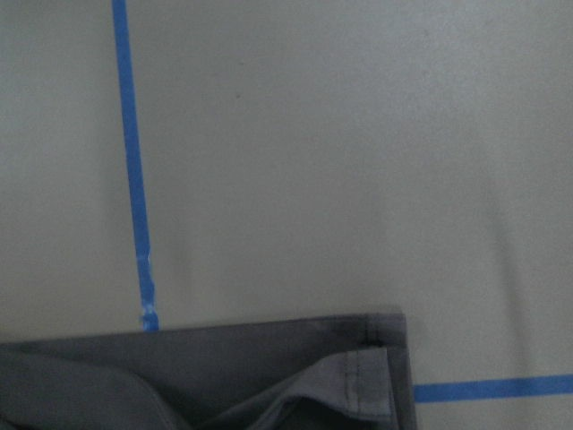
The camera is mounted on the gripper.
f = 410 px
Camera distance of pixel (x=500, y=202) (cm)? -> I'd say 22.7cm.
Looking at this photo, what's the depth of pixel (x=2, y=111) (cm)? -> I'd estimate 28.8cm.
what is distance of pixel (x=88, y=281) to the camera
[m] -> Estimated at 0.265m.
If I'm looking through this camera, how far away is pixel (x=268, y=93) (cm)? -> 25.5cm.
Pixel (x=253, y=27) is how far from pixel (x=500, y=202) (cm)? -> About 18.0cm.
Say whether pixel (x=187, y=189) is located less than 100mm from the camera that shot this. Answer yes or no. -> no
